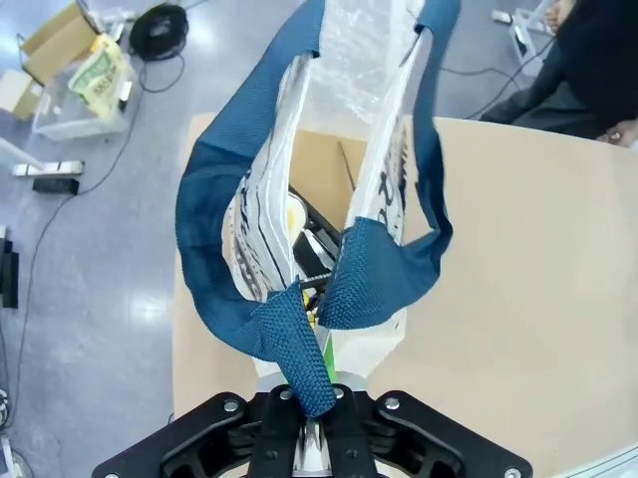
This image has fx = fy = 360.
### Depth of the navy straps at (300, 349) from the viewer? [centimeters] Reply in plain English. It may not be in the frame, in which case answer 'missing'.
Estimated at 10.3 cm.

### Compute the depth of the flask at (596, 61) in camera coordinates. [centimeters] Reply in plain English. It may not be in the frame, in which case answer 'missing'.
missing

